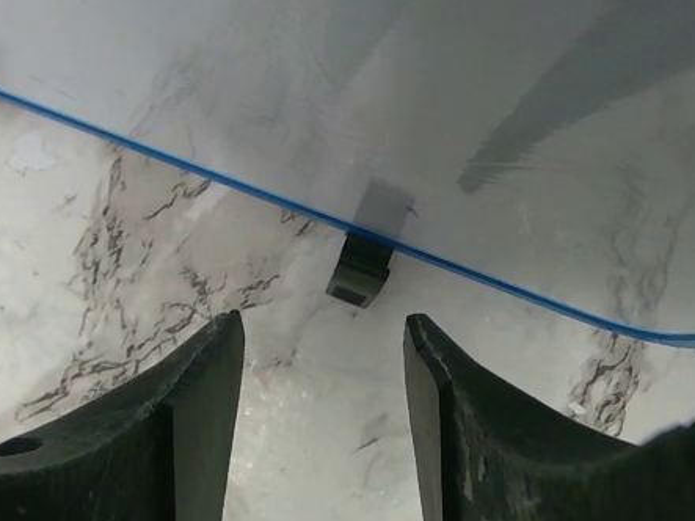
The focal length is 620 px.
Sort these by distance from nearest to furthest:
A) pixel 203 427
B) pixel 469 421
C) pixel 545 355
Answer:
pixel 469 421 < pixel 203 427 < pixel 545 355

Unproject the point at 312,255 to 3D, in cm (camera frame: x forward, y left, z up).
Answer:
(18.2, 1.0, 0.2)

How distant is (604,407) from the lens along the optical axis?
18.0 cm

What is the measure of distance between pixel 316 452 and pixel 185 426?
0.099 metres

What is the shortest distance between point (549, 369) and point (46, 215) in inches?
6.26

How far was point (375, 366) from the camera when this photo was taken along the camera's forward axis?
7.27 inches

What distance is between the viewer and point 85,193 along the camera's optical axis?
0.186 m

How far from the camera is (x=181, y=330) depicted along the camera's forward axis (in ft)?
0.621

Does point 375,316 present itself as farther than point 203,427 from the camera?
Yes

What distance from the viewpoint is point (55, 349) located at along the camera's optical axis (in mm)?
194

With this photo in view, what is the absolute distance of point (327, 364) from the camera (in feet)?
0.611

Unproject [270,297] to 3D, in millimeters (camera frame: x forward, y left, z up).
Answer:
(185, 23, -11)

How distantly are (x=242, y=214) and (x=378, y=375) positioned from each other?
0.207 ft

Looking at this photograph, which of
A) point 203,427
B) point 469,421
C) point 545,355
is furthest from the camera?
point 545,355

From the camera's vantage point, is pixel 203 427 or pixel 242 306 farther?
pixel 242 306

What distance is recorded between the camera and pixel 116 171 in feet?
0.605

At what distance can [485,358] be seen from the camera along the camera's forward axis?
7.13 inches

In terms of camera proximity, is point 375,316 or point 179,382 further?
point 375,316

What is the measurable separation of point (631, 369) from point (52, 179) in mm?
182

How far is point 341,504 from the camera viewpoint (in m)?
0.192

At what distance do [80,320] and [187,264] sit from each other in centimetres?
4.0

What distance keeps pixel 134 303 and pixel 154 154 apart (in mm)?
46

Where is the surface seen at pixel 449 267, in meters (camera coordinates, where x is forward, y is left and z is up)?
(0.178, -0.029, -0.002)
